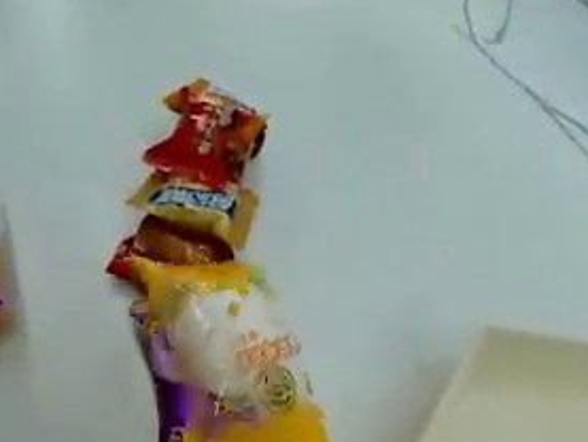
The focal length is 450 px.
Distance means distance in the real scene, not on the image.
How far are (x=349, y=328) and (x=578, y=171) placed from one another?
240 millimetres

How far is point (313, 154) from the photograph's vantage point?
0.754 ft

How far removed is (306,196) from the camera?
21.1 centimetres

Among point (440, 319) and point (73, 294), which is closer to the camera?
point (73, 294)

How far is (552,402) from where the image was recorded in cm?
16.5

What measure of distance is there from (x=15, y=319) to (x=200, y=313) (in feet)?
0.272

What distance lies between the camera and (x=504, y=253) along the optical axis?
217mm

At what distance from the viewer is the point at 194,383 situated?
114 millimetres

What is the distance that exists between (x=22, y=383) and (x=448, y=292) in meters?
0.180

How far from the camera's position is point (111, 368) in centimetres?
14.3

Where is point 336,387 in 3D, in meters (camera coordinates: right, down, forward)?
(0.017, 0.060, 0.157)

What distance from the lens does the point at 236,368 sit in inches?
4.58

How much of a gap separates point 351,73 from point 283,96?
0.061 metres

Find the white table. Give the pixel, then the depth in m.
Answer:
[370, 164], 0.234 m

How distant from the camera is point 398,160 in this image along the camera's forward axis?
24.1 centimetres

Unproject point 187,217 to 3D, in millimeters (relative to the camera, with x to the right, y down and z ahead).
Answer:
(-36, -1, 150)

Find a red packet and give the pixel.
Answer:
(204,128)

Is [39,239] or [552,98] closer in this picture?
[39,239]

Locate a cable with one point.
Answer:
[542, 103]

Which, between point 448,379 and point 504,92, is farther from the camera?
point 504,92
